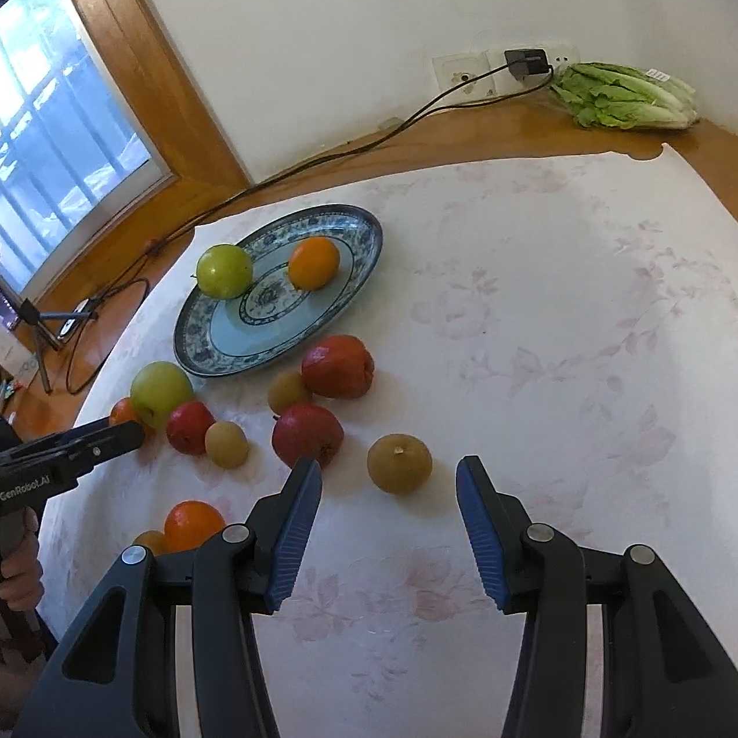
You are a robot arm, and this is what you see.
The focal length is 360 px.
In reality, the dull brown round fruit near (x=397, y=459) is 1.0 inches wide.
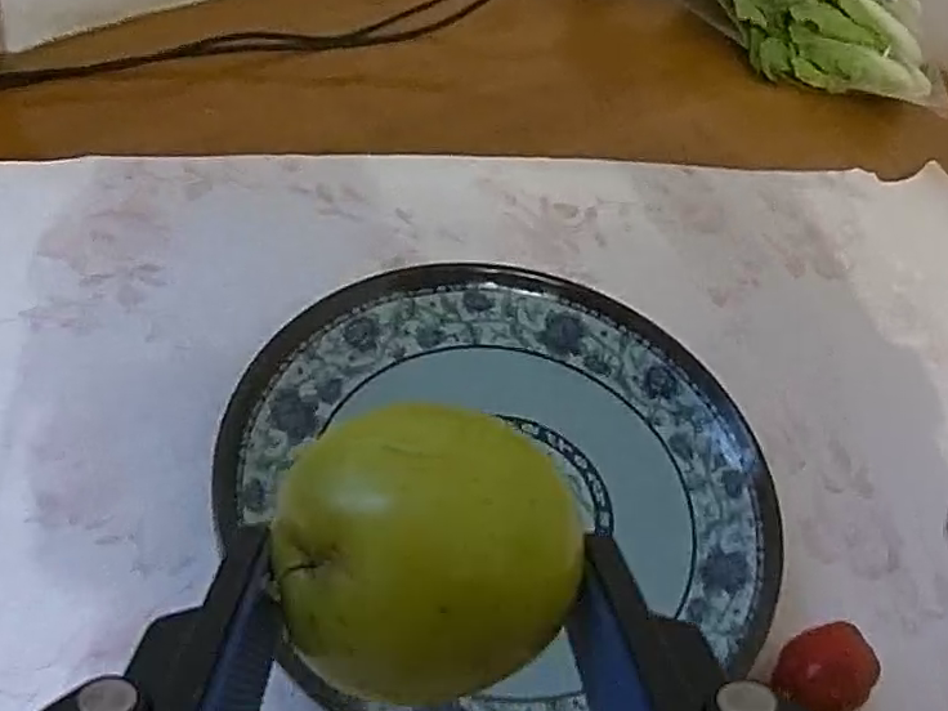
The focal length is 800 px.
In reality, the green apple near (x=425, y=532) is 1.6 inches wide.
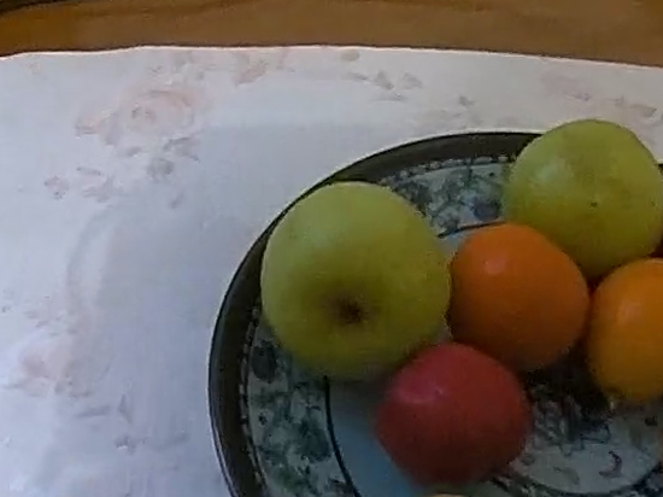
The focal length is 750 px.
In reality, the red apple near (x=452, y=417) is 1.2 inches wide.
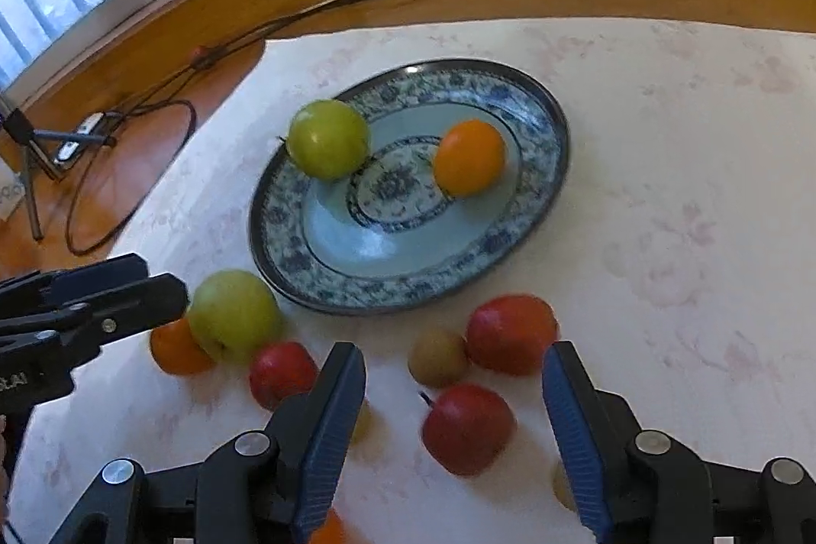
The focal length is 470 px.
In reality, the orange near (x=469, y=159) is 1.2 inches wide.
